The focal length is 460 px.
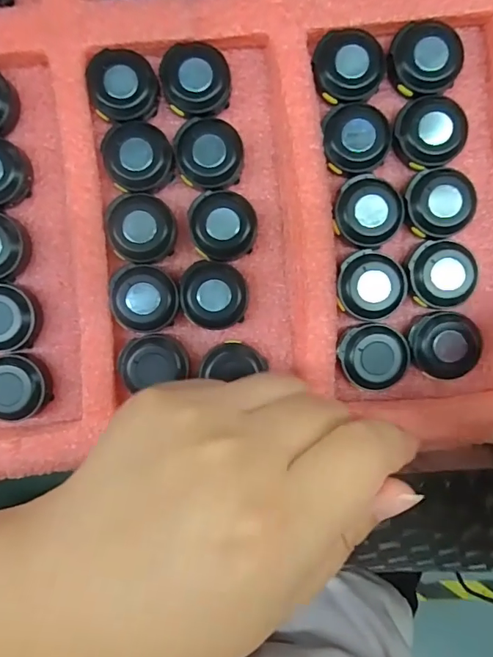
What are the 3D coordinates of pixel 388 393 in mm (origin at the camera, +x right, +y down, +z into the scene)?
(65, 30, 213)

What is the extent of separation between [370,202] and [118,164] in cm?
10.9

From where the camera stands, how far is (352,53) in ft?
0.639

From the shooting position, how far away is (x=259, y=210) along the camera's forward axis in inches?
8.26

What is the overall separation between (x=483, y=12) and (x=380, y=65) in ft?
0.156

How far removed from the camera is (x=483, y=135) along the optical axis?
0.678 feet

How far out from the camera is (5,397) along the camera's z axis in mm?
202

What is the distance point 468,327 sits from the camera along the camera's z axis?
7.87 inches

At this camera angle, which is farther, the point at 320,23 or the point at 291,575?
the point at 320,23

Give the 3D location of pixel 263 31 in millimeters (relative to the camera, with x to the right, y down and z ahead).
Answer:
(7, -125, 196)

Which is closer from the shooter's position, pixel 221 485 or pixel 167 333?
pixel 221 485

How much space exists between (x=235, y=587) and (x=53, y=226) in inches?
6.66

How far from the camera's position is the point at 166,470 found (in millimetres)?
128

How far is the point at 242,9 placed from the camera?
0.641ft

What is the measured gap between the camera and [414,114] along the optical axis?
0.646 feet

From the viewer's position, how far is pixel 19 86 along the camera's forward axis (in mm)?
206

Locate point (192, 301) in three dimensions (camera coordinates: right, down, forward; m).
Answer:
(-0.023, -0.012, 0.201)

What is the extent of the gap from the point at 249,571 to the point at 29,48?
0.721ft

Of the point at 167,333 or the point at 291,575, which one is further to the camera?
the point at 167,333

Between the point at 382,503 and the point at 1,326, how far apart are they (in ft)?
0.558

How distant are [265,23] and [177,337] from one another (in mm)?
140
